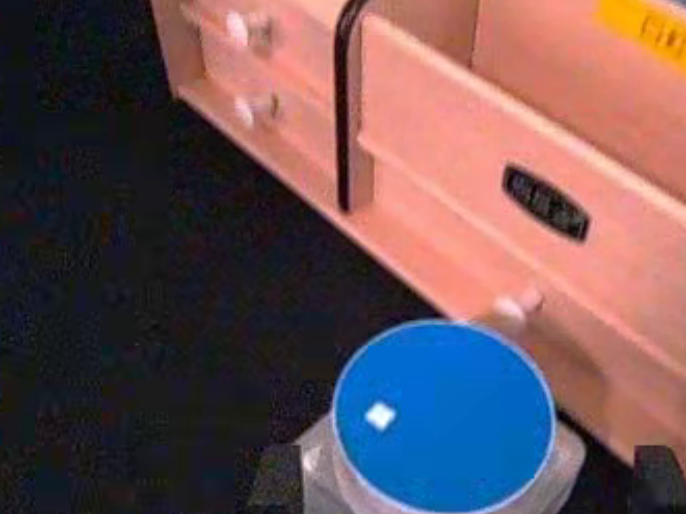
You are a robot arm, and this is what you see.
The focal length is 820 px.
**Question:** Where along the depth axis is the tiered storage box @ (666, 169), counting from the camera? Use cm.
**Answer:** 25.7 cm

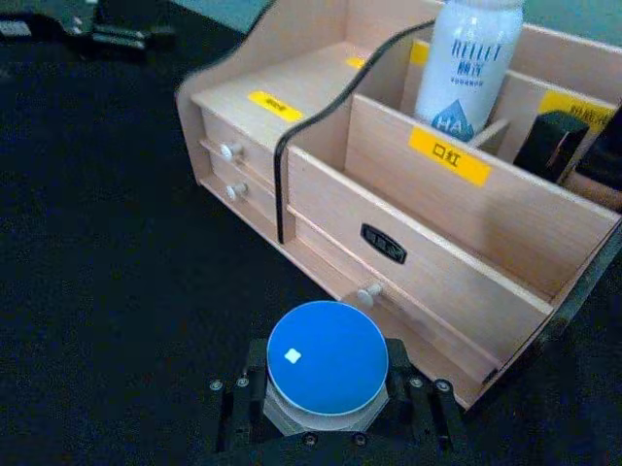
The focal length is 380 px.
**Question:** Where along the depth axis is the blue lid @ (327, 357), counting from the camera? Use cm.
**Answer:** 15.2 cm

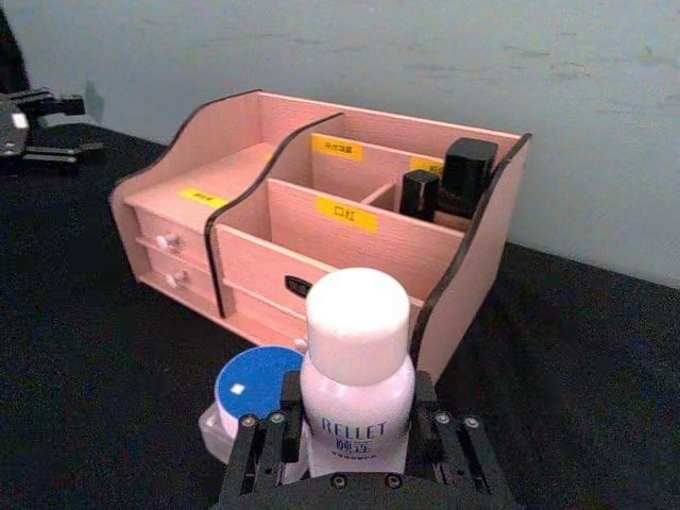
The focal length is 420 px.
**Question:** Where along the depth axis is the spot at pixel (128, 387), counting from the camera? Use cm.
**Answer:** 28.7 cm

